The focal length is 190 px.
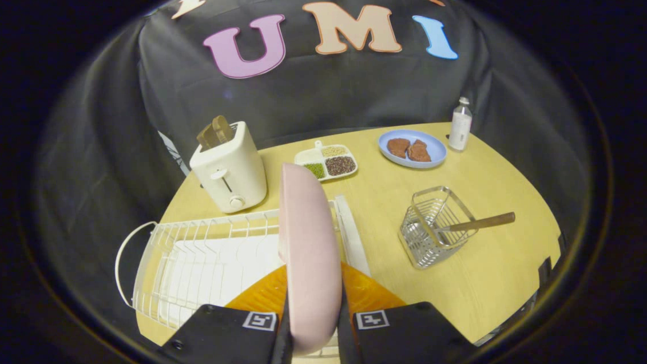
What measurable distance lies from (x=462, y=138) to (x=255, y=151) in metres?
0.636

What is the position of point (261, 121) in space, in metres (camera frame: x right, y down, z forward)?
(-0.255, -0.295, 0.715)

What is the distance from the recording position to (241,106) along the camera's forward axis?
65.2 cm

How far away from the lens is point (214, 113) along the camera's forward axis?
2.094 ft

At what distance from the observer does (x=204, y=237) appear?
35.5 centimetres

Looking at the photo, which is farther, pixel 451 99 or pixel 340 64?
pixel 451 99

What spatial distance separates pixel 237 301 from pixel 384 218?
33.3 centimetres

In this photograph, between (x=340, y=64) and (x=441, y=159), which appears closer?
(x=441, y=159)

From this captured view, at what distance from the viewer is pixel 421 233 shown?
230 millimetres

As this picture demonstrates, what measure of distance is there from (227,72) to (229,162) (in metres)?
0.527

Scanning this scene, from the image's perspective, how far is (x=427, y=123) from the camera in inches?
30.53

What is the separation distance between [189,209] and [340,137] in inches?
23.69

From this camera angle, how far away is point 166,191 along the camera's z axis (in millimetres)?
623

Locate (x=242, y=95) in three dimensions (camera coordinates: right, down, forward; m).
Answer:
(-0.316, -0.402, 0.622)

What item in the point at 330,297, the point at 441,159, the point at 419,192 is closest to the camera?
the point at 330,297

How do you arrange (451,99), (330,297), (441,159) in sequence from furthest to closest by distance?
(451,99) > (441,159) > (330,297)

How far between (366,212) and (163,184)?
84.3 cm

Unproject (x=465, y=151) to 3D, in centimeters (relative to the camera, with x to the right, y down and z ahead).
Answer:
(49.9, -13.2, 51.2)

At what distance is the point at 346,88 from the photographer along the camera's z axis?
67.0 cm

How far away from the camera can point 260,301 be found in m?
0.074

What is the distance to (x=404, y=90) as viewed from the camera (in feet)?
2.221

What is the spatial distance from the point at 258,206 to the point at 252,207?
1.6 centimetres
